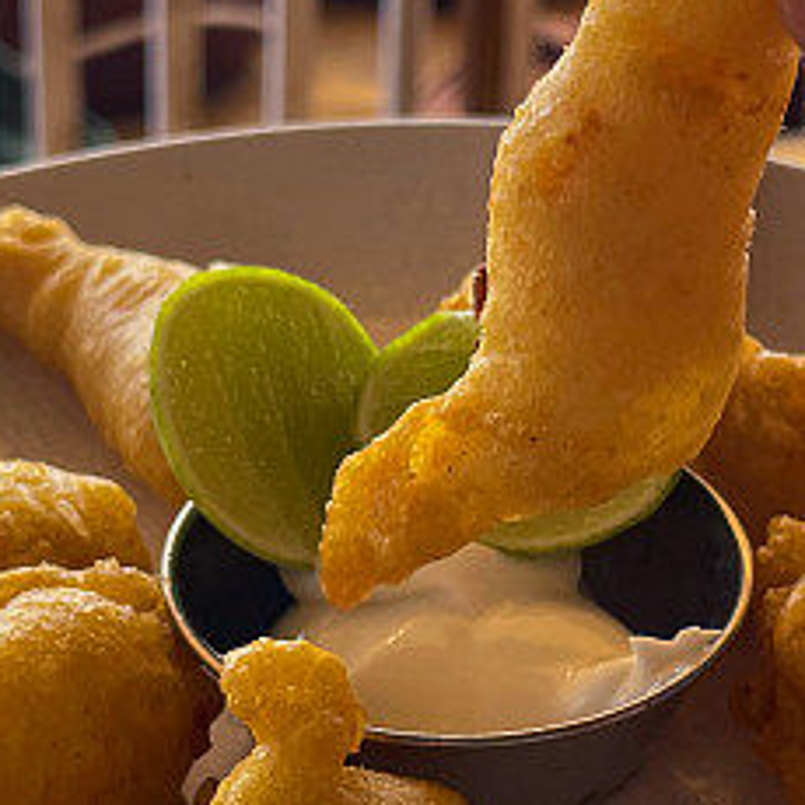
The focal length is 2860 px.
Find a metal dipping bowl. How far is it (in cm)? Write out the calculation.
Position in the image: (540, 754)
Edges: (183, 635), (722, 649)
Span in the image = sqrt((722 - 183)**2 + (649 - 635)**2) = 539 px
Actual span ~ 6.1 cm
Depth = focal length * actual span / span in the image = 2860 * 6.1 / 539 = 32.4 cm
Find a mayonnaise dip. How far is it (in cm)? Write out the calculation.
Position in the image: (488, 645)
Edges: (278, 635), (701, 656)
Span in the image = sqrt((701 - 278)**2 + (656 - 635)**2) = 424 px
Actual span ~ 4.7 cm
Depth = focal length * actual span / span in the image = 2860 * 4.7 / 424 = 31.7 cm
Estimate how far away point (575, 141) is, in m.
0.272
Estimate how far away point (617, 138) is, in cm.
27.2
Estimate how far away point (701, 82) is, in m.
0.272
